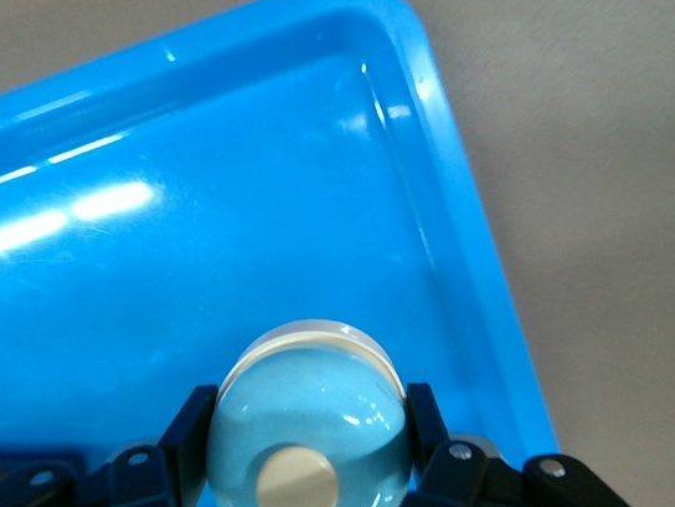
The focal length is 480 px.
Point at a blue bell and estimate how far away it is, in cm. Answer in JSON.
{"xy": [309, 425], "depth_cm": 12.0}
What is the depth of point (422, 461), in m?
0.122
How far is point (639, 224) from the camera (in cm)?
23.4
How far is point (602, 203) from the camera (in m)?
0.233
